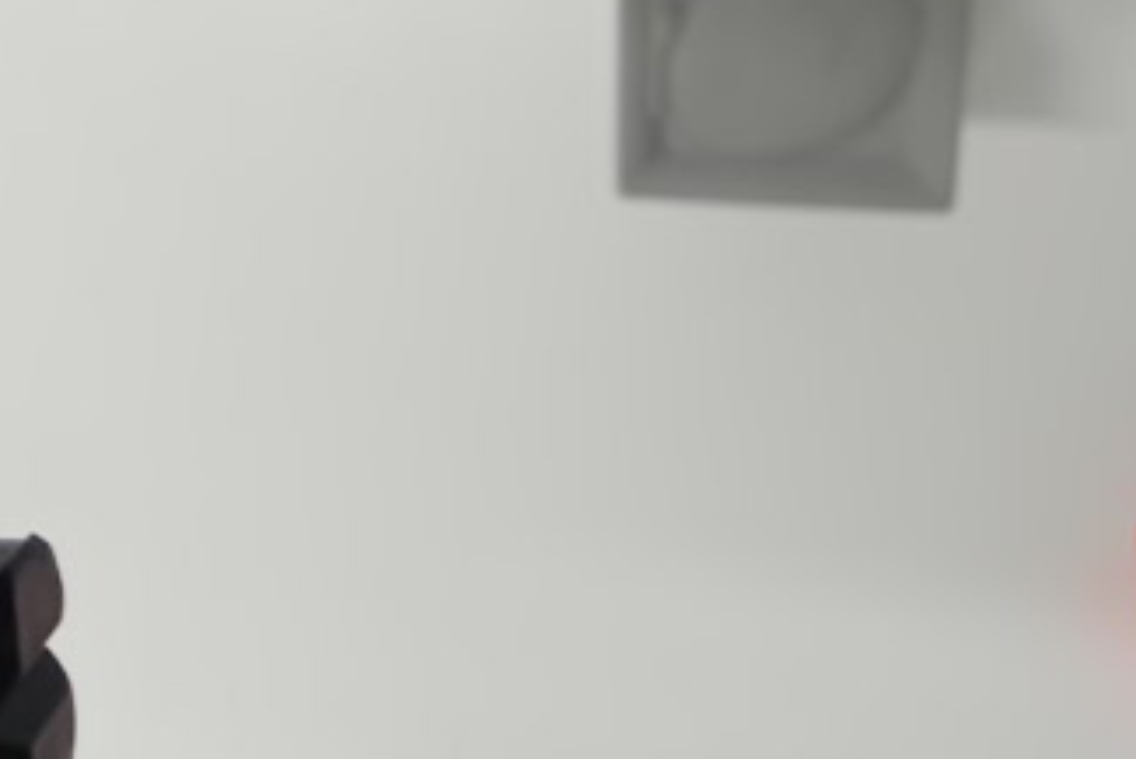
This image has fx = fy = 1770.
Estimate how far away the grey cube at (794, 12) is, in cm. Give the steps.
True size ≈ 5.2 cm
Edges: (624, 4), (966, 21)
Apparent size = √((966 - 624)² + (21 - 4)²) = 342 px
Distance = focal length · true size / apparent size = 1770 · 5.2 / 342 = 26.9 cm
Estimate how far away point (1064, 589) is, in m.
0.354
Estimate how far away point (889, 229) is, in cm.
33.3
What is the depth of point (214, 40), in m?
0.325
